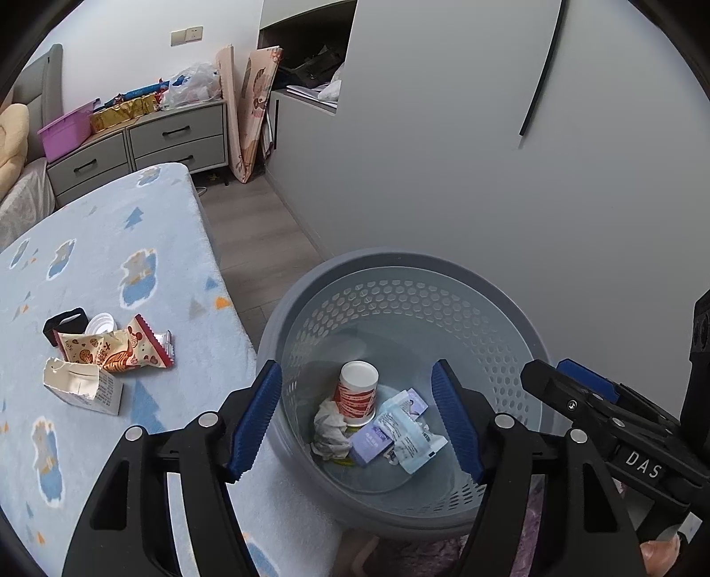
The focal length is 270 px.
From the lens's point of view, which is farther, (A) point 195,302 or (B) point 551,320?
(B) point 551,320

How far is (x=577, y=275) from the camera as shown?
0.269 metres

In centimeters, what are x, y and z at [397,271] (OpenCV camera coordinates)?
(4.3, -3.4, 28.8)

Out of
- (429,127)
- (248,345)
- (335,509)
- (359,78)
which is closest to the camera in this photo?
(335,509)

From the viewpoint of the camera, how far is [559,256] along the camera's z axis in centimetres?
28.7

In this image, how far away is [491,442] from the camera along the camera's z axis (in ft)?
0.218

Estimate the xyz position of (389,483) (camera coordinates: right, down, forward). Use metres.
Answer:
(0.049, 0.268, 0.340)

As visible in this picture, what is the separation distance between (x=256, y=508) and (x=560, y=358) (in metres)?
0.421

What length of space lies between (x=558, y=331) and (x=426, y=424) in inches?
9.98

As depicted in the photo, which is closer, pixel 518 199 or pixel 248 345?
pixel 248 345

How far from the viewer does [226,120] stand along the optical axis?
92.2 cm

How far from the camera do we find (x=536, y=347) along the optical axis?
0.225 m

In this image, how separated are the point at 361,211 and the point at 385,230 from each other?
0.102 m

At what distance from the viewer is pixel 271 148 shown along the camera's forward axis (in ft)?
3.563

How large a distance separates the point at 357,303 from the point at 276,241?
77.6 centimetres

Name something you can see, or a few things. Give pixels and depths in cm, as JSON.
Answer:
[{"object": "bin", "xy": [309, 283], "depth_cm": 22.5}]

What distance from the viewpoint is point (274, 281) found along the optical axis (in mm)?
862

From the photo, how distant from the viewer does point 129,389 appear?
15.7 centimetres
